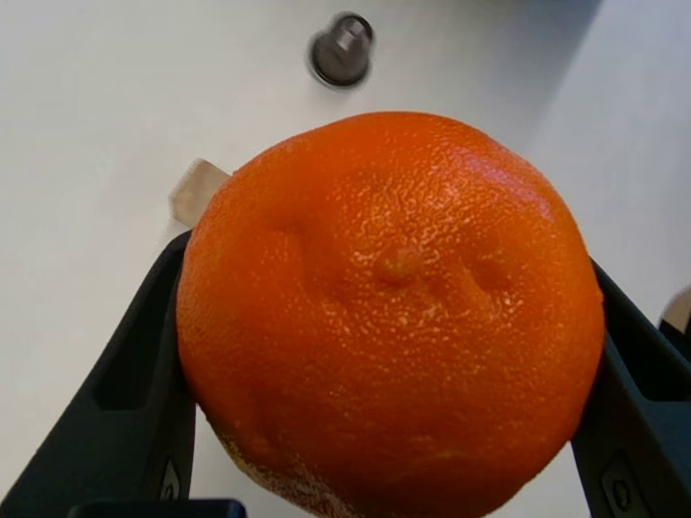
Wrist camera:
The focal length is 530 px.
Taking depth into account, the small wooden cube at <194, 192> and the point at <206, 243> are 16.3 centimetres apart.
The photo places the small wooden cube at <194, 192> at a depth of 23.4 centimetres.
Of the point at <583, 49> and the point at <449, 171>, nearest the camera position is the point at <449, 171>.
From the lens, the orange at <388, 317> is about 6.7 centimetres away.
